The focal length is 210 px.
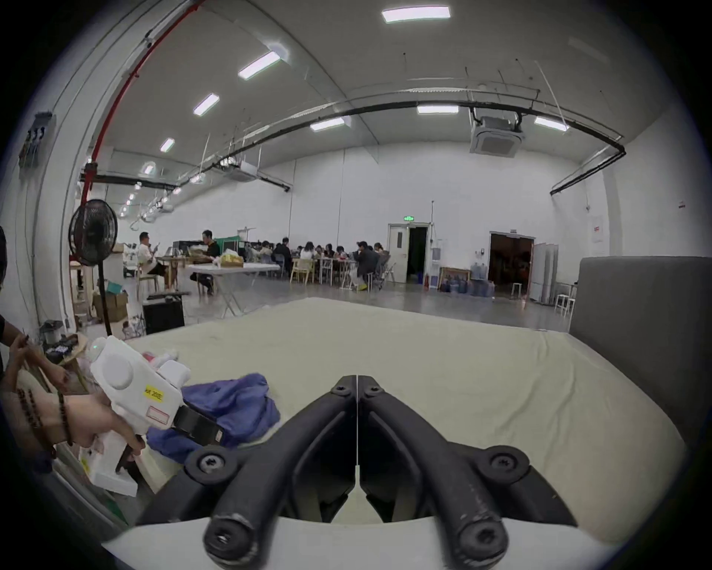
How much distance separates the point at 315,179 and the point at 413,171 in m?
4.019

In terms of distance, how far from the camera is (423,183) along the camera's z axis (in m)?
6.488

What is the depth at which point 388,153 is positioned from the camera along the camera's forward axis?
266.93 inches

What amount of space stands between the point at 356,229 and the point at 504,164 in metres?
5.961

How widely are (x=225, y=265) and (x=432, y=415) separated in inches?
49.70

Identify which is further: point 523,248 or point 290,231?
point 290,231

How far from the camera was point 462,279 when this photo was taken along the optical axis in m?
5.905

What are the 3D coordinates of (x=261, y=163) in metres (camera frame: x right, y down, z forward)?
(-4.524, -5.862, 8.427)

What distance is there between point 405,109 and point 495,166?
11.849ft

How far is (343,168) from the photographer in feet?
24.627

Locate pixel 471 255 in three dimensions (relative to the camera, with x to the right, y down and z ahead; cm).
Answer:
(376.4, -96.5, 616.2)

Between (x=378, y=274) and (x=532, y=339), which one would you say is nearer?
(x=532, y=339)

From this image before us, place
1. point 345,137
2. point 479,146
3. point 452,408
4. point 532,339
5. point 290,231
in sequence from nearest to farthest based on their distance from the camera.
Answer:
point 452,408 < point 532,339 < point 479,146 < point 345,137 < point 290,231

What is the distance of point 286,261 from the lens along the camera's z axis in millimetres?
5938

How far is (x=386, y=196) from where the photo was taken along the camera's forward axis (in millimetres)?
7025

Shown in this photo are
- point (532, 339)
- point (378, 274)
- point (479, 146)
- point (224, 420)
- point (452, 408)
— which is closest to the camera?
point (224, 420)

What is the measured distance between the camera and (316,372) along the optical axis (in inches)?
22.93

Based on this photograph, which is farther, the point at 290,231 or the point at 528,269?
the point at 290,231

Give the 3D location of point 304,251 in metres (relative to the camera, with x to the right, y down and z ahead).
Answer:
(-1.344, -0.875, 5.379)

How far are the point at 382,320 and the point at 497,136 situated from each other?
13.268 feet

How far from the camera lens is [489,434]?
0.318 meters

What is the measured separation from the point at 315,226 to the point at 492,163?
23.361 feet

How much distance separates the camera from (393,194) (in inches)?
273.22
